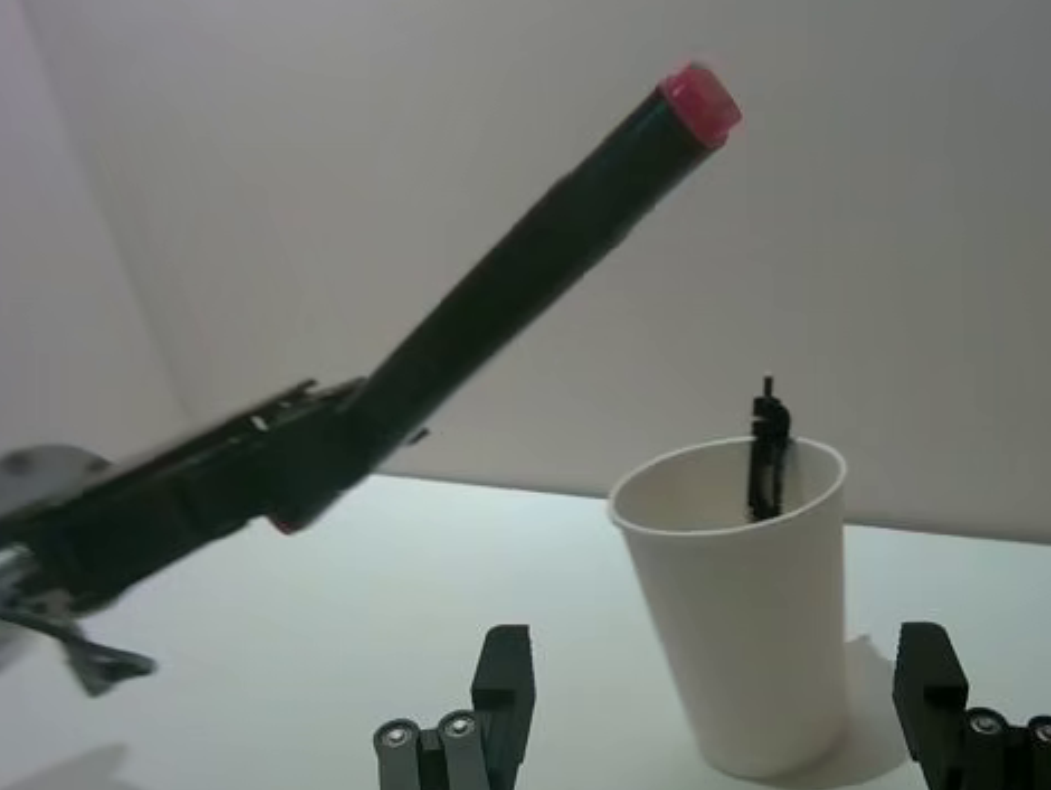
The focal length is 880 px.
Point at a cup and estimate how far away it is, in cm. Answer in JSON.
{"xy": [743, 623], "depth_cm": 29.9}
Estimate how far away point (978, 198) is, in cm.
41.2
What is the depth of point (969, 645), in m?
0.391
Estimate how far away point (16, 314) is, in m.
0.841
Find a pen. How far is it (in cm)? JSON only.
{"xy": [533, 251], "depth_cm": 15.4}
